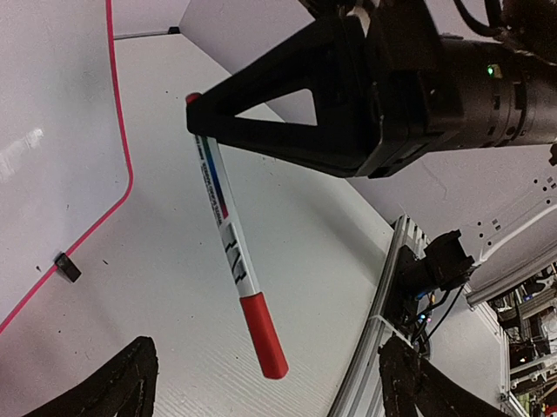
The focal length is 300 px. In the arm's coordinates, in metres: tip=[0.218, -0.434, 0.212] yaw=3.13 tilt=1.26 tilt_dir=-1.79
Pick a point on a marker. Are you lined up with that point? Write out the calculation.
Marker: at (271, 358)
Going straight down, the gripper lands at: (152, 388)
Offset right in the picture ≈ 0.016 m
Offset up in the picture ≈ 0.005 m
Picture right, in the arm's axes = (cos(yaw), sin(yaw)) = (cos(3.13), sin(3.13)) = (-1.000, 0.012)
Picture up, in the arm's axes = (-sin(yaw), cos(yaw)) = (-0.012, -1.000)
Move = offset right × picture right + offset up × picture up = 0.016 × (-1.000, 0.012) + 0.005 × (-0.012, -1.000) = (-0.016, -0.005) m
Target = tip + move = (0.218, -0.434) + (-0.016, -0.005) = (0.202, -0.439) m
Distance to move = √((-0.016)² + (-0.005)²) = 0.017 m
Lined up (within 0.02 m)? 0.017 < 0.02, so yes
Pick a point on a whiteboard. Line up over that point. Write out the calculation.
Whiteboard: at (64, 167)
Going straight down, the gripper lands at: (152, 388)
Offset right in the picture ≈ -0.132 m
Offset up in the picture ≈ 0.134 m
Picture right, in the arm's axes = (cos(yaw), sin(yaw)) = (cos(3.13), sin(3.13)) = (-1.000, 0.012)
Picture up, in the arm's axes = (-sin(yaw), cos(yaw)) = (-0.012, -1.000)
Move = offset right × picture right + offset up × picture up = -0.132 × (-1.000, 0.012) + 0.134 × (-0.012, -1.000) = (0.130, -0.136) m
Target = tip + move = (0.218, -0.434) + (0.130, -0.136) = (0.348, -0.570) m
Distance to move = √(0.130² + (-0.136)²) = 0.188 m
Already lined up (within 0.02 m)? 0.188 ≥ 0.02, so no
